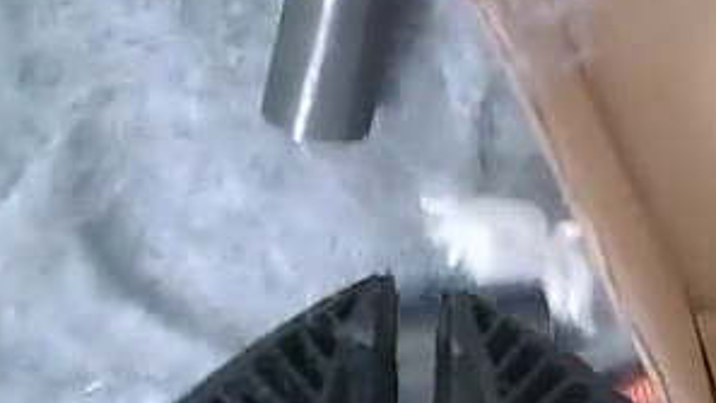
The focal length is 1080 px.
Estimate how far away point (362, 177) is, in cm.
18.2
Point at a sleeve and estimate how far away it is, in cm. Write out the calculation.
Pixel: (338, 22)
Endpoints: (281, 13), (399, 39)
Apparent size = √((399 − 281)² + (39 − 13)²) = 121 px
Actual size ≈ 1.9 cm
Depth = focal length × actual size ÷ apparent size = 1080 × 1.9 ÷ 121 = 17.0 cm
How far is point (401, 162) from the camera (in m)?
0.182
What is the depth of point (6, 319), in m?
0.188
